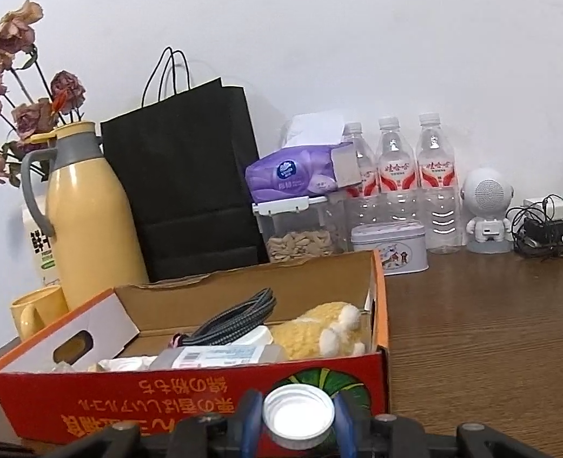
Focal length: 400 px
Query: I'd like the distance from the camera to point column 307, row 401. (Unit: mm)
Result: The depth is 120 millimetres.
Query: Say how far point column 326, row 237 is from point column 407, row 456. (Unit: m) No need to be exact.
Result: Looks like 0.50 metres.
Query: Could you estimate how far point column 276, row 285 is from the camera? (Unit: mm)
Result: Around 436 millimetres.
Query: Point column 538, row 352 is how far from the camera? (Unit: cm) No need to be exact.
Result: Its depth is about 27 centimetres.
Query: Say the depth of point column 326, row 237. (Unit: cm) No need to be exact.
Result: The depth is 56 centimetres.
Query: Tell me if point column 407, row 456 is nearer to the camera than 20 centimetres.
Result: Yes
